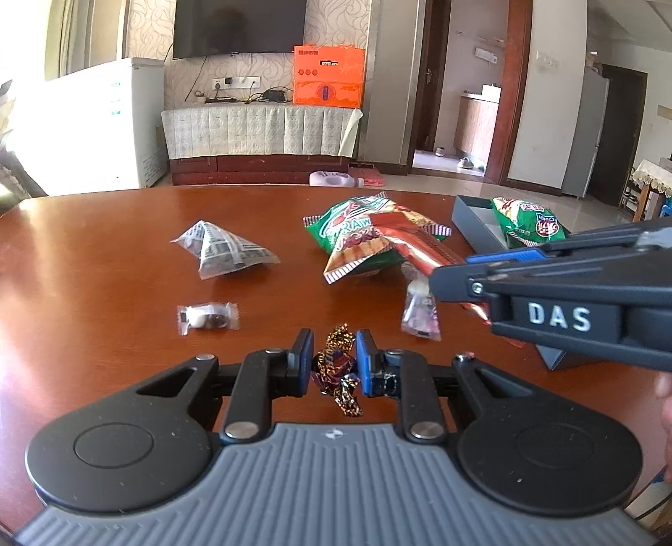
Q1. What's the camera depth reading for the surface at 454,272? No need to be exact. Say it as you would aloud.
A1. Fourteen centimetres.

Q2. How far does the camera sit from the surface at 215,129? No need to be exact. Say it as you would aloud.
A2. One hundred seventy-one centimetres.

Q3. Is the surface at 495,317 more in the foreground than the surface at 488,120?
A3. Yes.

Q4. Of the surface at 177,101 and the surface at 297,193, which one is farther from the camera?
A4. The surface at 177,101.

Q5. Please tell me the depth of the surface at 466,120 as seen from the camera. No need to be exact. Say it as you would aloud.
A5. Three hundred nineteen centimetres.

